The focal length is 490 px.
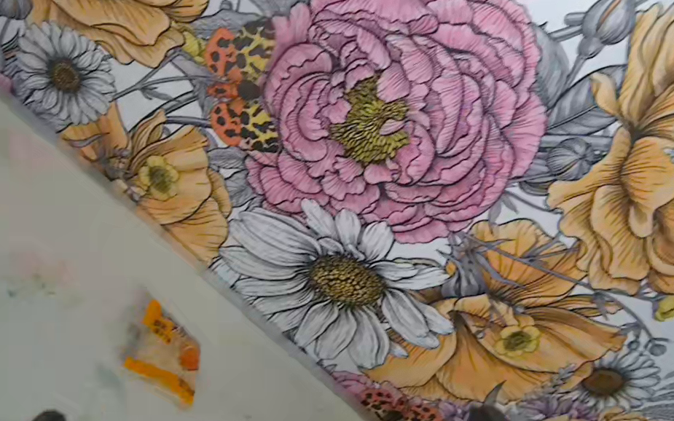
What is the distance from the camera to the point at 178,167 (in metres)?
0.62

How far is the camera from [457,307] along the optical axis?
0.73 meters

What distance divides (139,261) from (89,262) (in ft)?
0.23

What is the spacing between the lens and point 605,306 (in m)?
0.72

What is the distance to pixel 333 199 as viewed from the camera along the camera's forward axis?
0.64 m

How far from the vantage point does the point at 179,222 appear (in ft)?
2.19

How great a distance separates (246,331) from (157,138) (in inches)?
10.87

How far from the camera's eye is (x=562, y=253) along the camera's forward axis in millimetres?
675

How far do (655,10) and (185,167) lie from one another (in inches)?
21.30

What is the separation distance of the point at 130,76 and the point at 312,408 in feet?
1.59

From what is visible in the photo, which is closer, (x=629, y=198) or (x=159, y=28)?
(x=159, y=28)

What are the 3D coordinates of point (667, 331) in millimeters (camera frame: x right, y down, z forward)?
(428, 144, 735)

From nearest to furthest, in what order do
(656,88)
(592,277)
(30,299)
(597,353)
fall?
(30,299)
(656,88)
(592,277)
(597,353)

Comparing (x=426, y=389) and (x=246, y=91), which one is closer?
(x=246, y=91)

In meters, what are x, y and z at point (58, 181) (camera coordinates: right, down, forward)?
(-0.334, -0.032, 0.547)

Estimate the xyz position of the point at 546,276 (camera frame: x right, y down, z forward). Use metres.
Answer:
(0.265, 0.076, 0.694)

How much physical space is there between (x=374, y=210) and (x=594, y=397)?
1.455ft

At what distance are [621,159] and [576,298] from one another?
19.6 centimetres

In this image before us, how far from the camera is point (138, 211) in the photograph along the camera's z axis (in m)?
0.65

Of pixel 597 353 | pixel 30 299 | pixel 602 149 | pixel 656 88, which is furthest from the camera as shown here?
pixel 597 353

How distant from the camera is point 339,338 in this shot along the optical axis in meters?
0.77

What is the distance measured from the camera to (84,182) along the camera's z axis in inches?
22.72

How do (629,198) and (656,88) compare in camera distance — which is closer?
(656,88)
